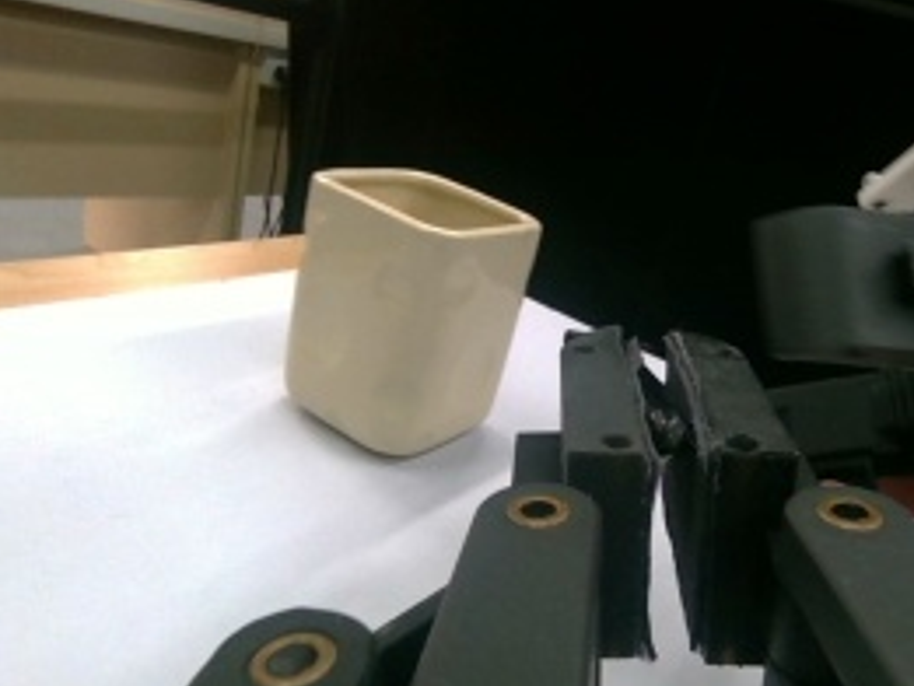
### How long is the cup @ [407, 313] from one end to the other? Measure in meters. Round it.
About 0.14m, I think.

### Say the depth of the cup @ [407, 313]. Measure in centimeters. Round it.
It's roughly 30cm from the lens.

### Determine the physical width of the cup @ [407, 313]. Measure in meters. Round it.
0.10m wide.

